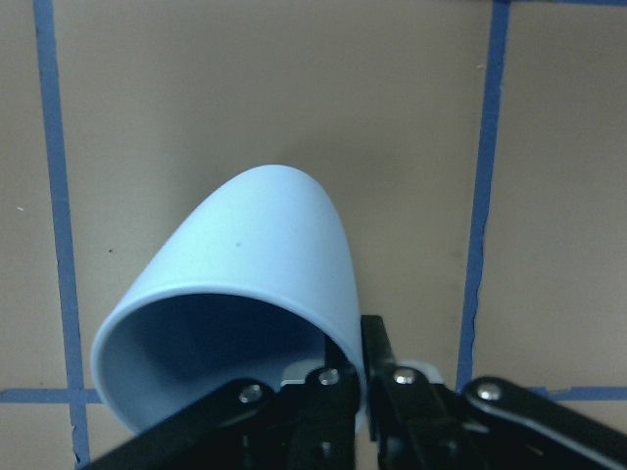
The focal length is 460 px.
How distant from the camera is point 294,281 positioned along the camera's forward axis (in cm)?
12.7

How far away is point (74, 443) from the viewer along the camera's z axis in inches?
11.26

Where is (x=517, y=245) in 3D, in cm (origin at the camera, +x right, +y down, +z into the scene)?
(11.7, 0.7, 27.4)

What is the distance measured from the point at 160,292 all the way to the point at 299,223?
0.056 metres

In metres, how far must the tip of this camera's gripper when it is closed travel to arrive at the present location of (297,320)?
0.043

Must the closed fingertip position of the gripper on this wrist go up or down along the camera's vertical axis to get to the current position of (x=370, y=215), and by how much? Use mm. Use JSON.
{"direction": "up", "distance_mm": 49}

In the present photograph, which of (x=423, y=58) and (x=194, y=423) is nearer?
(x=194, y=423)

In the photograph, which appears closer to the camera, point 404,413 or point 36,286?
point 404,413

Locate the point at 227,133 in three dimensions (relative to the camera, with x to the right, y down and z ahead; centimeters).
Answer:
(-5.2, -5.5, 25.4)

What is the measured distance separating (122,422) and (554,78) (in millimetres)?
266

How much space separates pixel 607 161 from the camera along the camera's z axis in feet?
0.875

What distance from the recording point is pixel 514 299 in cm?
28.1

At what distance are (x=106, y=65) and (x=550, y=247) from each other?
272 mm

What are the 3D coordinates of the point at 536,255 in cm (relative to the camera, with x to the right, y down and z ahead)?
(12.9, 1.3, 27.6)

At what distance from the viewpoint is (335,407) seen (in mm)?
101

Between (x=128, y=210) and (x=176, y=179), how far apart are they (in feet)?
0.107

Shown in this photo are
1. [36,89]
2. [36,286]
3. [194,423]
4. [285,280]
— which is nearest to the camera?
[194,423]

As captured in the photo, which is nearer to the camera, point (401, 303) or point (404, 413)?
point (404, 413)

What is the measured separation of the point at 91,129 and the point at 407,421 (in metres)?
0.233

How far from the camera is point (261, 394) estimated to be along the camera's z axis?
0.108m

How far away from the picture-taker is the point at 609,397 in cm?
29.7

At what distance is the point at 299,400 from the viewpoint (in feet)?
0.345

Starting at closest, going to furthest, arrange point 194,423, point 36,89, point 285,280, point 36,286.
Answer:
point 194,423 → point 285,280 → point 36,89 → point 36,286

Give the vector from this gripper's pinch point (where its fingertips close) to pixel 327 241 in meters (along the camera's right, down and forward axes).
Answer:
(-0.009, -0.036, 0.005)

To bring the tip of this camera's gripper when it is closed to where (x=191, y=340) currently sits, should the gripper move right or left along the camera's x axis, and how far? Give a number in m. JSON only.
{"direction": "left", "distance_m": 0.061}

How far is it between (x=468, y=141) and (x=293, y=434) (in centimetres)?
21.5

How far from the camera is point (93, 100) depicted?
0.247 m
